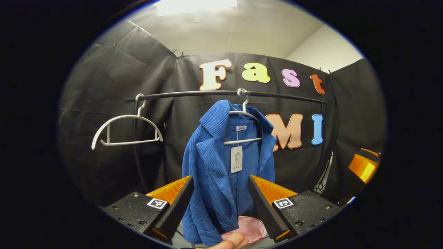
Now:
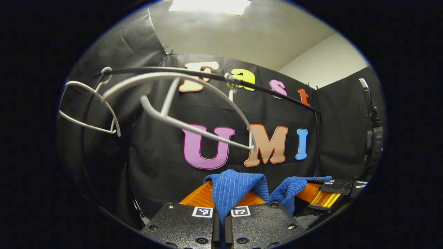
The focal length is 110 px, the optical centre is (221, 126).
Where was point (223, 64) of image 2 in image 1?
[235, 60]
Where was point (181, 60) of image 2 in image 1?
[195, 61]
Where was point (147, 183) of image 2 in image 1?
hidden
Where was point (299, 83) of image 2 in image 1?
[311, 69]
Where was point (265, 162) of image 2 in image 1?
[283, 147]
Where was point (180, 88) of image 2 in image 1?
[201, 88]
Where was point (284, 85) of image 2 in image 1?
[296, 73]
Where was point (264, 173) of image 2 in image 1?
[282, 158]
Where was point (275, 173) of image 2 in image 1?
[293, 157]
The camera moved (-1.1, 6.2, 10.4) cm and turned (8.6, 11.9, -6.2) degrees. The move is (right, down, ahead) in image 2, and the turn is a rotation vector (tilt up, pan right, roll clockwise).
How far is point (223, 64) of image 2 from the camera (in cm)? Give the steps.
Match in image 1: (235, 60)
Lens distortion: too large to triangulate
Estimated depth ≈ 74.5 cm
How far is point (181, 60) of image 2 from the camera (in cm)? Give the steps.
Match in image 1: (195, 61)
Lens distortion: too large to triangulate
Estimated depth ≈ 69.5 cm
